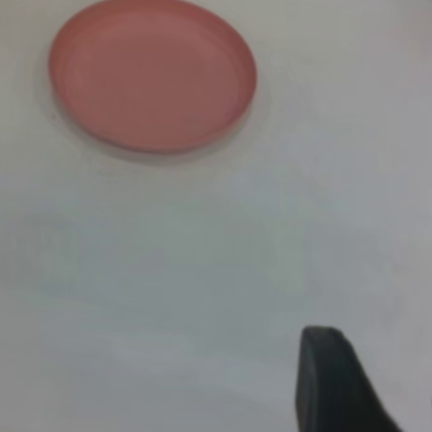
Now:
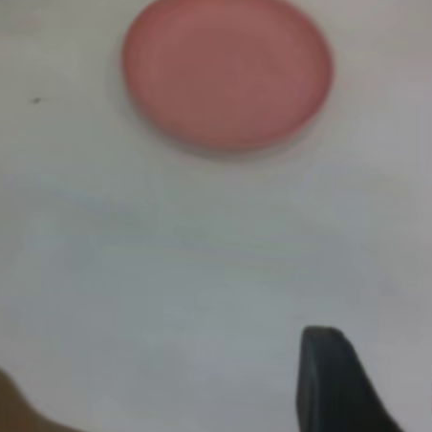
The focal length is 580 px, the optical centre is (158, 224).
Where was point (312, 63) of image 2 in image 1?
[237, 70]
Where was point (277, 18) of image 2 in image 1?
[202, 29]
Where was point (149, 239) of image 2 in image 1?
[79, 240]
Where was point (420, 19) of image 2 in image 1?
[337, 31]
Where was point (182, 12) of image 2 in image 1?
[108, 23]
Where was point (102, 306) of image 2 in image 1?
[29, 309]
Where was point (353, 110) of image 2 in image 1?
[278, 113]
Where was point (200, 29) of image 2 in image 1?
[127, 38]
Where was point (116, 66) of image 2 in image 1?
[42, 73]
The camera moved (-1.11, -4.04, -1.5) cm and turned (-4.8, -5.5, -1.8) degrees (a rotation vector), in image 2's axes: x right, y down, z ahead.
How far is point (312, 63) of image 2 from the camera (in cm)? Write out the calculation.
Same point in image 1: (237, 70)
Lens distortion: small
Without the rotation = (237, 70) rotated by (4.8, 5.5, 1.8) degrees = (303, 17)
Parallax in y = 17 - 63 = -46 px
Pixels from centre = 17 - 224 = -207 px
Depth = (focal length × move down - pixels from centre × move ahead) / parallax = (580 × (-4.04) - (-207) × (-1.5)) / (-46) = (-2343.2 - 310.5) / (-46) = -2653.7 / (-46) = 57.7 cm
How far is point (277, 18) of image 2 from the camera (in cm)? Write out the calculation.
Same point in image 1: (202, 29)
Lens distortion: small
Without the rotation = (202, 29) rotated by (4.8, 5.5, 1.8) degrees = (268, -27)
Parallax in y = -27 - 18 = -45 px
Pixels from centre = -27 - 224 = -251 px
Depth = (focal length × move down - pixels from centre × move ahead) / parallax = (580 × (-4.04) - (-251) × (-1.5)) / (-45) = (-2343.2 - 376.5) / (-45) = -2719.7 / (-45) = 60.4 cm
